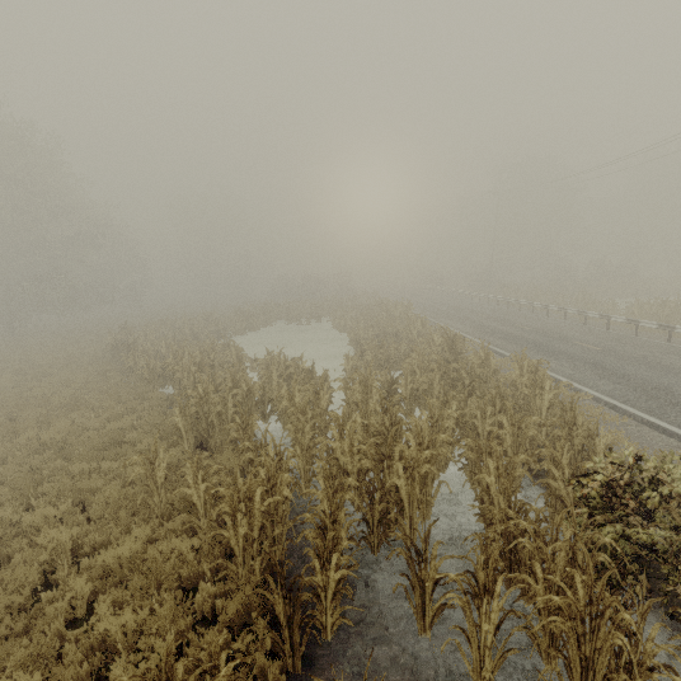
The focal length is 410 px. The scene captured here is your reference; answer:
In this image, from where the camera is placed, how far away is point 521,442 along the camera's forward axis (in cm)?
787

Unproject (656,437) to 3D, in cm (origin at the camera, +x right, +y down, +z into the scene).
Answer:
(759, 234, 927)

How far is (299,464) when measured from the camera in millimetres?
8405

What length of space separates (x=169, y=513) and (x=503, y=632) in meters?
6.12

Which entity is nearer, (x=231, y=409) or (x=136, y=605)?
(x=136, y=605)

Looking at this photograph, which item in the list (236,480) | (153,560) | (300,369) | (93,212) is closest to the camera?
(153,560)

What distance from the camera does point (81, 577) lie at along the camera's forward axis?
627 cm

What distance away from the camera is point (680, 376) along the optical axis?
41.3 ft

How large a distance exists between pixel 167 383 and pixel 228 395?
8.68 m

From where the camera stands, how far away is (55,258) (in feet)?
114

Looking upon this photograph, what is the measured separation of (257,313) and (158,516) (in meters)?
27.5

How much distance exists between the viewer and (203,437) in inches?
446

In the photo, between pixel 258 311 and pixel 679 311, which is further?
pixel 258 311

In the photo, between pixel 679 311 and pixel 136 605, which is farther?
pixel 679 311

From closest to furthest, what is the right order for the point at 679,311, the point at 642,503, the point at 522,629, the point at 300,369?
the point at 522,629, the point at 642,503, the point at 300,369, the point at 679,311

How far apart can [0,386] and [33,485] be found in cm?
1222

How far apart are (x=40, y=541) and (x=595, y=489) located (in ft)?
28.6

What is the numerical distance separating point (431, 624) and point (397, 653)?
0.55 metres

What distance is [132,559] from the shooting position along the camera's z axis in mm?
6661

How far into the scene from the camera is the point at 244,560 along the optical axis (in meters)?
6.14

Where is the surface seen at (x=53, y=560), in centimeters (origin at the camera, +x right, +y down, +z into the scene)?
(-496, 384, 736)

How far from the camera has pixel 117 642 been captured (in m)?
5.40

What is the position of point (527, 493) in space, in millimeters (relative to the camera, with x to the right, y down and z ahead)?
(3862, 3152, 8086)
